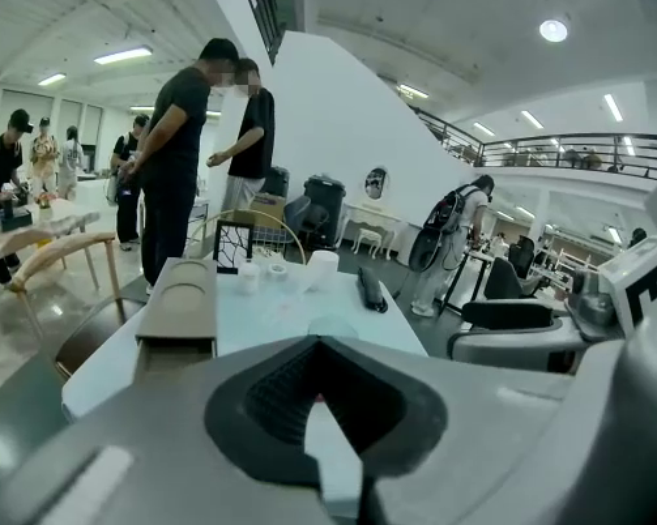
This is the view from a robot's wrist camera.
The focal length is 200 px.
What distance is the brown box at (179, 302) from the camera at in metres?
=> 0.28
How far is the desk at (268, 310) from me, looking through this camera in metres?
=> 0.44
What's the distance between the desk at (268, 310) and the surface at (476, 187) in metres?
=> 1.76
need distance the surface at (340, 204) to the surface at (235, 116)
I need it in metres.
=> 1.74
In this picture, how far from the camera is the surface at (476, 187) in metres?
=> 1.33
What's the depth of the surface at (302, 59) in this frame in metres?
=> 2.16
